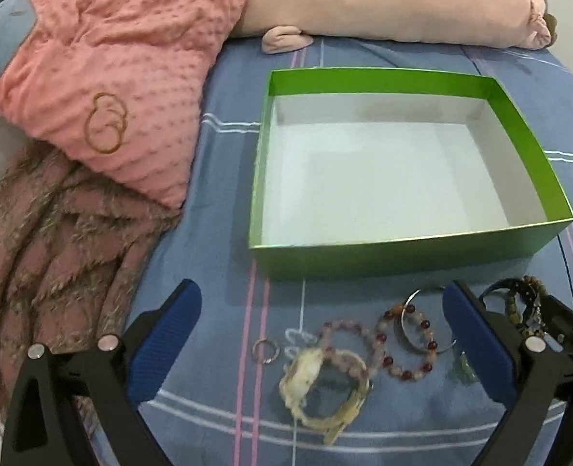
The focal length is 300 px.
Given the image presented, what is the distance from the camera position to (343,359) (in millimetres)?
190

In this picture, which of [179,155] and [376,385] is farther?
[179,155]

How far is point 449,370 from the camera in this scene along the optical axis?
0.202 meters

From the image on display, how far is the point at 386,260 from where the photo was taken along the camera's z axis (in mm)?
216

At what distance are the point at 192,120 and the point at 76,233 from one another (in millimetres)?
183

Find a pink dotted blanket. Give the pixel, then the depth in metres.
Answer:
(128, 83), 0.242 metres

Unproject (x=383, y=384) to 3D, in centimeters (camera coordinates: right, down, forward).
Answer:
(7.3, 12.3, 20.8)

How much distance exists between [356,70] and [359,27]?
20.7cm

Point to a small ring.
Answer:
(265, 349)

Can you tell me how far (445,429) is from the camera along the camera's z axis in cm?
17.8

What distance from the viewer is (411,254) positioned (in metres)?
0.208

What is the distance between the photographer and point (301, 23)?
15.95 inches

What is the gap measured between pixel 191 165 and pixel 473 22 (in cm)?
51.0

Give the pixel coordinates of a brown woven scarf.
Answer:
(46, 257)

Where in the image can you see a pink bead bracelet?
(350, 349)

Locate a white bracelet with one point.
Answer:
[316,392]

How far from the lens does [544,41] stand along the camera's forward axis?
30.8 cm

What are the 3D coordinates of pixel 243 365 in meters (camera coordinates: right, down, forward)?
(-0.038, 0.110, 0.228)

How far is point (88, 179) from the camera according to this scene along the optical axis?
243 millimetres

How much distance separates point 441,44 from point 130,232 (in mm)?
586

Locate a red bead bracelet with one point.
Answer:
[410,344]

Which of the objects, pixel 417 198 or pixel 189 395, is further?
pixel 417 198
